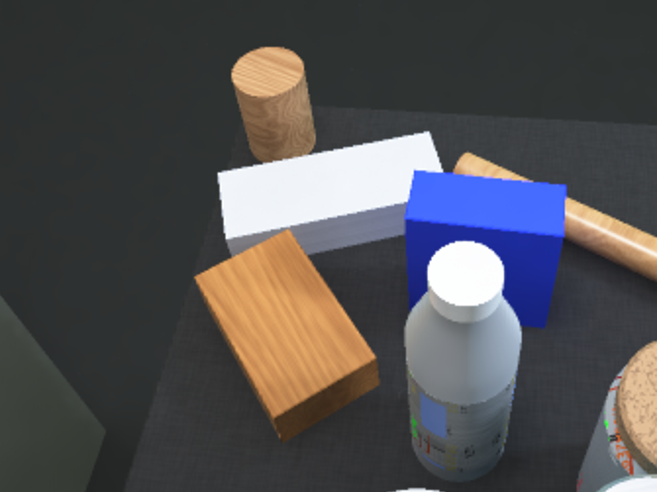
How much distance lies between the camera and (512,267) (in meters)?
0.441

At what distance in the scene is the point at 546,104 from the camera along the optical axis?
1.559 m

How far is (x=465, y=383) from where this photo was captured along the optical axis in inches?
13.75

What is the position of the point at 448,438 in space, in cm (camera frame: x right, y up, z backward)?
(5.7, -9.1, -39.8)

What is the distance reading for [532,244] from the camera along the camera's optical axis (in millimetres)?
420

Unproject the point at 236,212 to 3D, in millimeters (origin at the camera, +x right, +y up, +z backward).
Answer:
(-56, 21, -518)

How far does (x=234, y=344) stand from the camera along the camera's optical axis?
466mm

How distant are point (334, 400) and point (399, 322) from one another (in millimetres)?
67

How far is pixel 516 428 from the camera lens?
456mm

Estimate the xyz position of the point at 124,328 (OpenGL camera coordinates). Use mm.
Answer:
(-322, -129, -1378)

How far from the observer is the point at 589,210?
502 mm

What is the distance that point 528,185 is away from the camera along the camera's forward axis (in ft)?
1.407

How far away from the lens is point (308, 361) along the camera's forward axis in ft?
1.492
